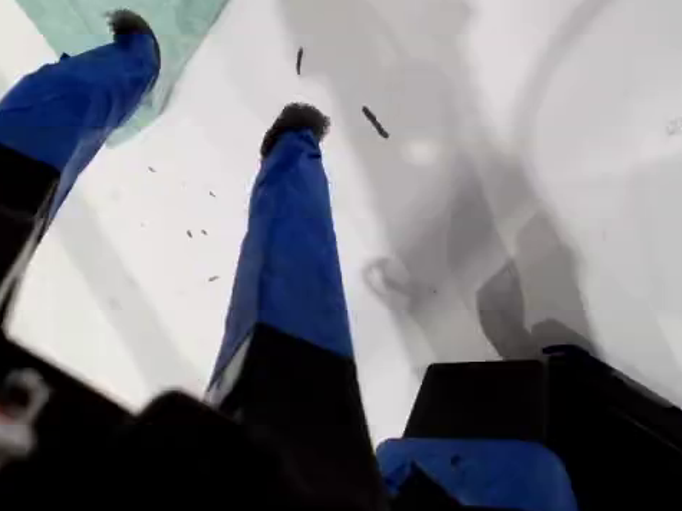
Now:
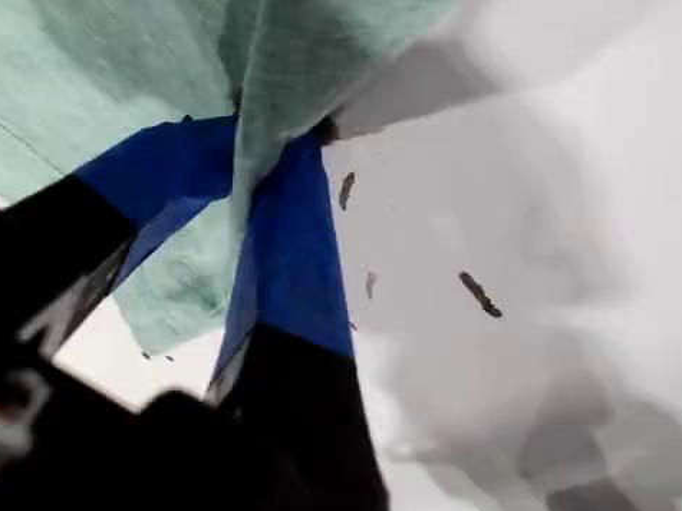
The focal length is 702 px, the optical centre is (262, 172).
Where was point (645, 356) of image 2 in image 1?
[505, 117]
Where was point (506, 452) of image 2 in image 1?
[436, 253]
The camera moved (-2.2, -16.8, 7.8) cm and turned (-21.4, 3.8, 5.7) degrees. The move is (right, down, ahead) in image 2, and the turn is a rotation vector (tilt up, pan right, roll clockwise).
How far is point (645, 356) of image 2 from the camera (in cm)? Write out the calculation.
Match in image 1: (505, 117)
Lens distortion: small
Corrected for the turn = (505, 117) rotated by (21.4, -3.8, -5.7) degrees = (457, -189)
Parallax in y = -189 − 356 = -545 px
Pixels from centre = -189 − 172 = -361 px
Depth = (focal length × move down − pixels from centre × move ahead) ÷ parallax = (702 × (-16.8) − (-361) × 7.8) ÷ (-545) = (-11793.6 − (-2815.8)) ÷ (-545) = -8977.8 ÷ (-545) = 16.5 cm
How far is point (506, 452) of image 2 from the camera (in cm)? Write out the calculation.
Match in image 1: (436, 253)
Lens distortion: small
Corrected for the turn = (436, 253) rotated by (21.4, -3.8, -5.7) degrees = (386, -29)
Parallax in y = -29 − 452 = -481 px
Pixels from centre = -29 − 172 = -201 px
Depth = (focal length × move down − pixels from centre × move ahead) ÷ parallax = (702 × (-16.8) − (-201) × 7.8) ÷ (-481) = (-11793.6 − (-1567.8)) ÷ (-481) = -10225.8 ÷ (-481) = 21.3 cm
